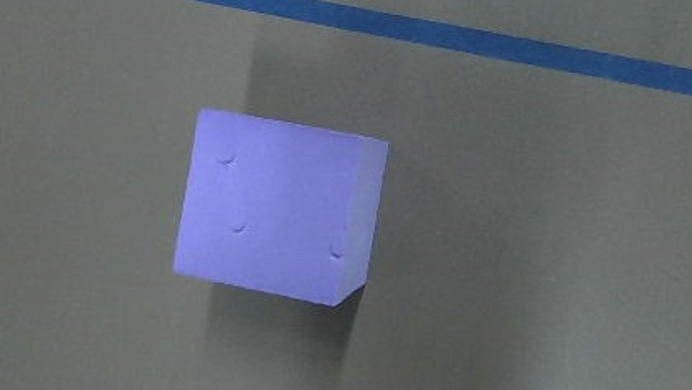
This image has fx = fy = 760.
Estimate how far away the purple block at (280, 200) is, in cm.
26.8
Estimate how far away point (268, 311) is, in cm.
33.5
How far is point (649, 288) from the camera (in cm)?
30.6
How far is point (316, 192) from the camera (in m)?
0.267
